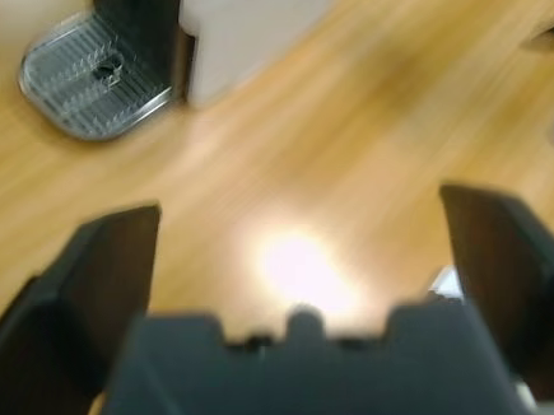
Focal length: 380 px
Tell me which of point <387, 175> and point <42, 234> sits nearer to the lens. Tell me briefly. Looking at point <387, 175> and point <42, 234>, what sits nearer the lens is point <42, 234>.
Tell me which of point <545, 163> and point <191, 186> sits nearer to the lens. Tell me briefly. Looking at point <545, 163> and point <191, 186>, what sits nearer the lens is point <191, 186>.
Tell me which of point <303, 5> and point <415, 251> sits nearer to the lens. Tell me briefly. Looking at point <303, 5> and point <415, 251>, what sits nearer the lens is point <303, 5>.
